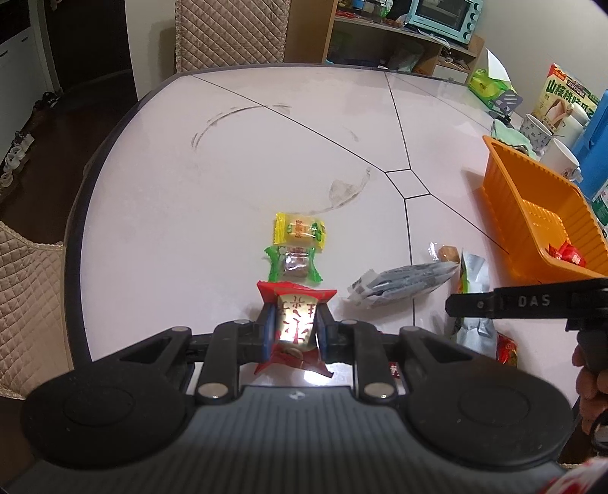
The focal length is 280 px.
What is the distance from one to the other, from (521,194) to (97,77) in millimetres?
3043

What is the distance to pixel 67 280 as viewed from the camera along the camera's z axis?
191 mm

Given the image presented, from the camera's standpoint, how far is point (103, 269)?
0.20m

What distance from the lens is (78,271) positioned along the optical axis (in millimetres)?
198

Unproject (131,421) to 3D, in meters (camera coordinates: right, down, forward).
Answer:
(-0.035, 0.038, 0.043)

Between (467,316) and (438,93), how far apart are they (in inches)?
23.31

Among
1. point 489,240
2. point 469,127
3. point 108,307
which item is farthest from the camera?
point 469,127

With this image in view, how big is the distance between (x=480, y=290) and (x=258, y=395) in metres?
0.23

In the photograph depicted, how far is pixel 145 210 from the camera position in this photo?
24.6 cm

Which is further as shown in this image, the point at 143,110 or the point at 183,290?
the point at 143,110

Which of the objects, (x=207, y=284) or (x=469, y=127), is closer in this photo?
(x=207, y=284)

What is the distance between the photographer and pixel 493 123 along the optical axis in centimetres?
48.8

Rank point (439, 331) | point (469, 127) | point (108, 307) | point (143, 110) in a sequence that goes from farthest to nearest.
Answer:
point (469, 127)
point (143, 110)
point (439, 331)
point (108, 307)

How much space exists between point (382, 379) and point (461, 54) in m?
1.66

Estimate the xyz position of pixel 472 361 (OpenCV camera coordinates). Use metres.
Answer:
(0.049, 0.034, 0.063)

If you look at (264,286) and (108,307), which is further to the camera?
(108,307)

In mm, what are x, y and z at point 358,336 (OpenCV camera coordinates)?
(21, 33, 92)

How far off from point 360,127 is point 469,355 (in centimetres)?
36.9

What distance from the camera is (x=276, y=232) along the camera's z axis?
0.24m

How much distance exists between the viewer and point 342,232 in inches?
10.25

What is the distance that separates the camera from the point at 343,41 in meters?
1.17

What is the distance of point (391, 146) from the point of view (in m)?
0.36

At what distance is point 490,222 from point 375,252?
18.8 cm
